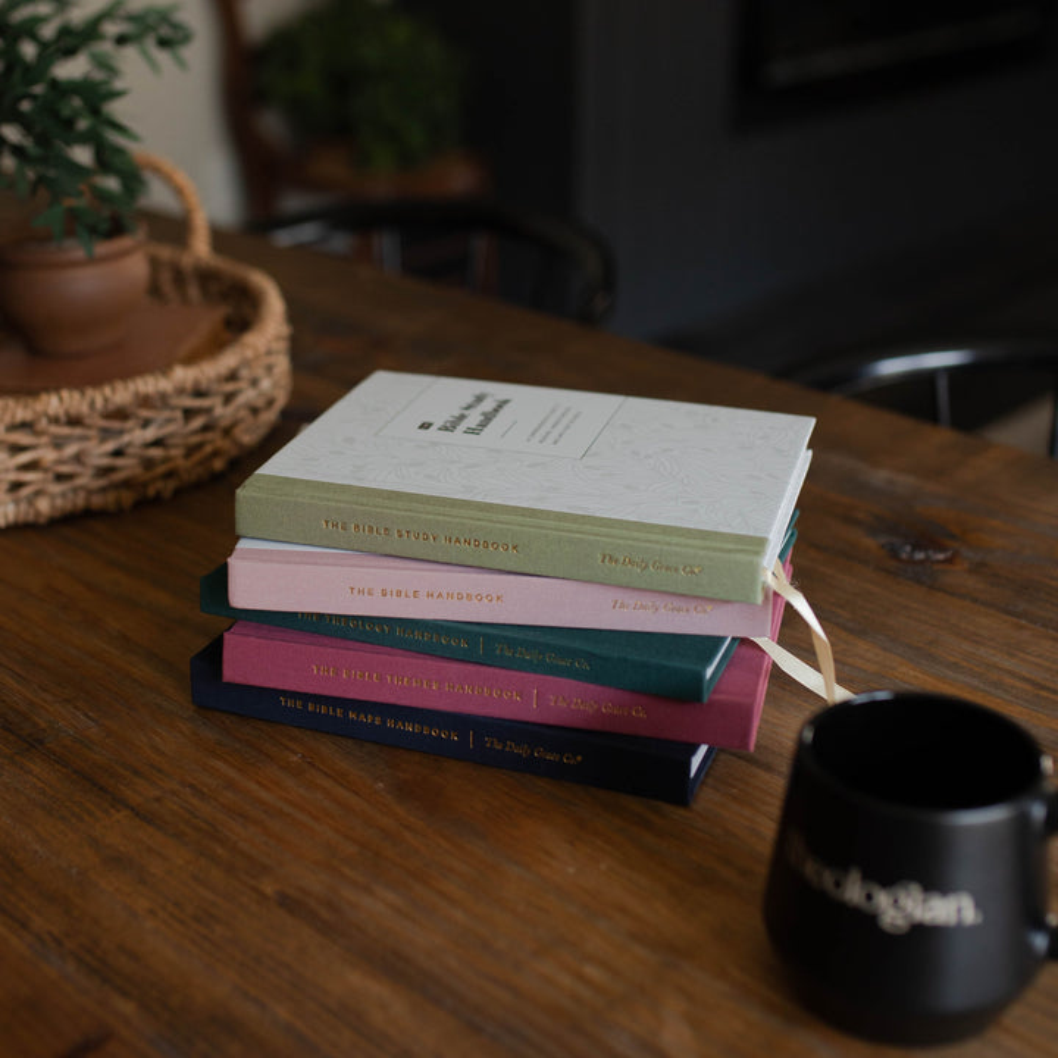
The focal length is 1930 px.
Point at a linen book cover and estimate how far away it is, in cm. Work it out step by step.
Location: (540, 482)
Edge pixels: (253, 473), (795, 495)
Size in pixels = sqrt((795 - 253)^2 + (495 - 473)^2) = 542 px
True size ≈ 21.6 cm
Distance from the camera = focal length * true size / size in pixels = 1930 * 21.6 / 542 = 76.9 cm
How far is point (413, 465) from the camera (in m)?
0.789
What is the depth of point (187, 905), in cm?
70.1
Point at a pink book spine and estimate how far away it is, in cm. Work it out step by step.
Location: (497, 686)
Edge pixels: (224, 660), (757, 713)
Size in pixels = sqrt((757 - 224)^2 + (713 - 660)^2) = 536 px
True size ≈ 21.1 cm
Distance from the camera = focal length * true size / size in pixels = 1930 * 21.1 / 536 = 76.0 cm
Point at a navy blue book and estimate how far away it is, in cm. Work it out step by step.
Location: (469, 735)
Edge pixels: (191, 686), (703, 775)
Size in pixels = sqrt((703 - 191)^2 + (775 - 686)^2) = 520 px
True size ≈ 20.6 cm
Distance from the camera = focal length * true size / size in pixels = 1930 * 20.6 / 520 = 76.5 cm
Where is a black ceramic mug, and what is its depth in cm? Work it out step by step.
Location: (911, 866)
Edge pixels: (900, 1042), (923, 695)
Size in pixels = sqrt((923 - 900)^2 + (1042 - 695)^2) = 348 px
True size ≈ 11.1 cm
Distance from the camera = focal length * true size / size in pixels = 1930 * 11.1 / 348 = 61.6 cm
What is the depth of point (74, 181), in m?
0.951
